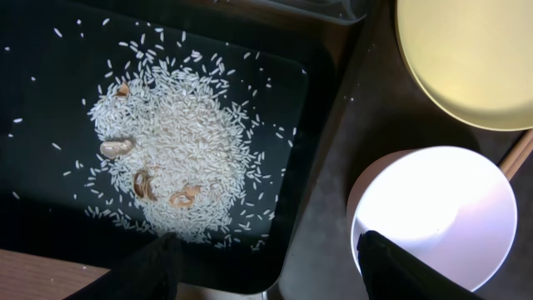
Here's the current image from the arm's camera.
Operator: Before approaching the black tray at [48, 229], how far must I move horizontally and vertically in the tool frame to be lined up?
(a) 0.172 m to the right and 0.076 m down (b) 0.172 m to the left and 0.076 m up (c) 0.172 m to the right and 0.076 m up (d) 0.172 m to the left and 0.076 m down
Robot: d
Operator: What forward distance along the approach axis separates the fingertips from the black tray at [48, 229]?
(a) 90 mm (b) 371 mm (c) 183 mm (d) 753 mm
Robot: a
